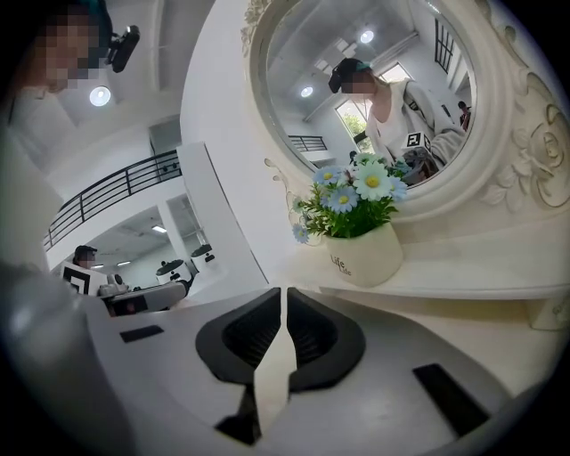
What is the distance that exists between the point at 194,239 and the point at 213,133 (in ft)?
8.962

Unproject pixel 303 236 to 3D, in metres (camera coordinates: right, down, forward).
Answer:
(0.028, 0.018, 0.211)

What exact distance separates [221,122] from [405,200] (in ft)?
2.793

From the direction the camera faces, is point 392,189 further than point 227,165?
No

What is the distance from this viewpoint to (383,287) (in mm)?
154

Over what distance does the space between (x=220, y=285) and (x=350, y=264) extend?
1.022 meters

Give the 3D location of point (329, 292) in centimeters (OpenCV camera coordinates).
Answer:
(10.2, 15.6, 28.3)

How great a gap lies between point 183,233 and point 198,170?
7.780ft

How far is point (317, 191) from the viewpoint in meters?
0.205

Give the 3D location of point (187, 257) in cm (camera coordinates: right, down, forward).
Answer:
(-202.1, 68.2, 238.2)

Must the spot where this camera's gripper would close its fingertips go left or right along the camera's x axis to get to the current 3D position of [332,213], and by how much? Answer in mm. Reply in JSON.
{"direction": "right", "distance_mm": 66}

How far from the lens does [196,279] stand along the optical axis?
1274mm

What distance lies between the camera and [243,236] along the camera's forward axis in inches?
41.85

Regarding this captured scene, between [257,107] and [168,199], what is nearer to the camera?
[257,107]

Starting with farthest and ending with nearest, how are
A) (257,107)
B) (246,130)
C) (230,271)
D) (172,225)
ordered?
(172,225) > (230,271) > (246,130) > (257,107)

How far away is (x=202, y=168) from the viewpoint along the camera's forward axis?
0.965 m

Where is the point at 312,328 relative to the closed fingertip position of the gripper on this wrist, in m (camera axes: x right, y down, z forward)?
(0.024, 0.012, -0.035)

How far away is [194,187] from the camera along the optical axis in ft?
3.012

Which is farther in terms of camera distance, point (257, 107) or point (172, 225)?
point (172, 225)

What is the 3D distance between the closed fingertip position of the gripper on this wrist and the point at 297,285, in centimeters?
25.0

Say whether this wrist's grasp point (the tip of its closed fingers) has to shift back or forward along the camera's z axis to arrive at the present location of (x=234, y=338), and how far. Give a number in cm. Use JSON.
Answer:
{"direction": "back", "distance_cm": 5.0}

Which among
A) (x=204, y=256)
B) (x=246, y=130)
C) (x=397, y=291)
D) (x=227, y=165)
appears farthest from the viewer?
(x=204, y=256)

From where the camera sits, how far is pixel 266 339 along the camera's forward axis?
0.261 feet

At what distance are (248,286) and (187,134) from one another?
2.446m

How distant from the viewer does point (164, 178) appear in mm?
2520

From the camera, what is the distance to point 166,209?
7.640 ft

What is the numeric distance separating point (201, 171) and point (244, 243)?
696 millimetres
